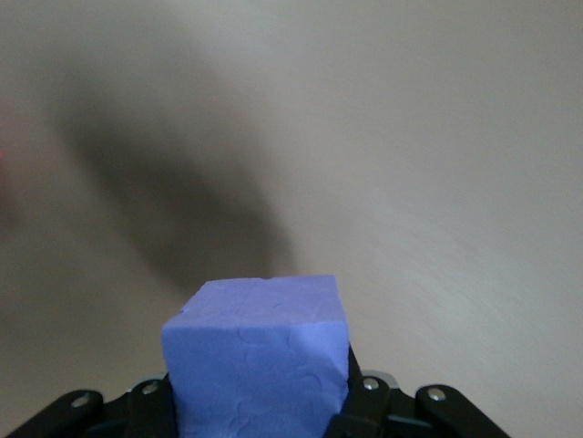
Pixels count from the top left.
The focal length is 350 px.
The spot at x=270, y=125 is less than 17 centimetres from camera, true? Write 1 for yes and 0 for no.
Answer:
0
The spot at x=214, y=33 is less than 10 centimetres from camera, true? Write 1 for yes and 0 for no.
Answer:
0
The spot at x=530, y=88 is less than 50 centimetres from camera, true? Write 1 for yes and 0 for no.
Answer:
1
